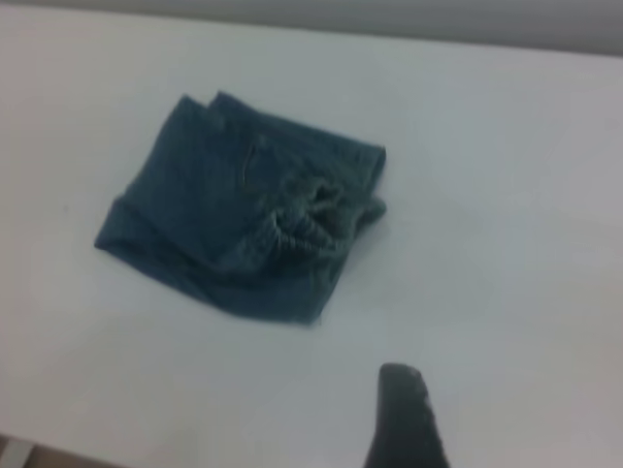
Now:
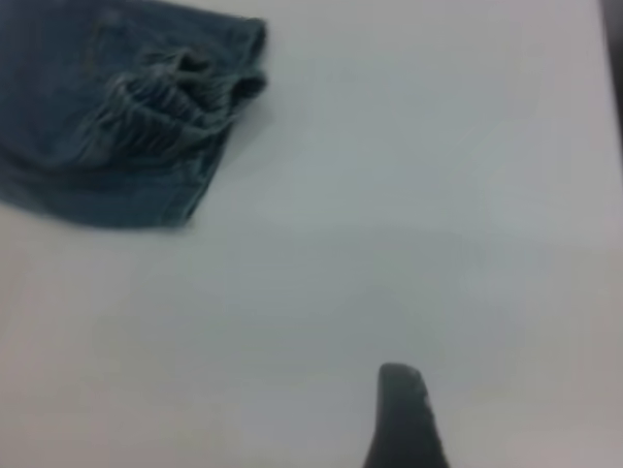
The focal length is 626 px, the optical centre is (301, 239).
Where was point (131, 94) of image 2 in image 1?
[281, 227]
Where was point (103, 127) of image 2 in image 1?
[259, 249]
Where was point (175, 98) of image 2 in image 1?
[315, 231]
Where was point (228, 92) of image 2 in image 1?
[354, 223]
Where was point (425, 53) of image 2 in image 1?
[522, 177]
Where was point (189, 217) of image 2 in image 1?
[318, 316]
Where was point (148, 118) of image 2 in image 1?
[293, 245]
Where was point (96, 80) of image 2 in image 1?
[249, 194]
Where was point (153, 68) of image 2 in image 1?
[297, 204]
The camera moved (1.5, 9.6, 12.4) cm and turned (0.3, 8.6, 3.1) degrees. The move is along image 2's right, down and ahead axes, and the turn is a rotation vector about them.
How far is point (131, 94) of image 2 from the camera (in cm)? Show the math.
Match in image 1: (281, 227)
Lens distortion: small
Corrected for the turn = (281, 227) rotated by (-0.3, -8.6, -3.1) degrees = (185, 234)
Shift in y = 234 - 94 = 140 px
Pixels from centre = 234 - 239 = -5 px
Depth = (focal length * move down - pixels from centre * move ahead) / shift = (626 * 9.6 - (-5) * 12.4) / 140 = (6009.6 - (-62)) / 140 = 6071.6 / 140 = 43.4 cm
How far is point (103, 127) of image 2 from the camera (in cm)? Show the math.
Match in image 1: (259, 249)
Lens distortion: small
Corrected for the turn = (259, 249) rotated by (-0.3, -8.6, -3.1) degrees = (164, 257)
Shift in y = 257 - 127 = 130 px
Pixels from centre = 257 - 239 = 18 px
Depth = (focal length * move down - pixels from centre * move ahead) / shift = (626 * 9.6 - 18 * 12.4) / 130 = (6009.6 - 223.2) / 130 = 5786.4 / 130 = 44.5 cm
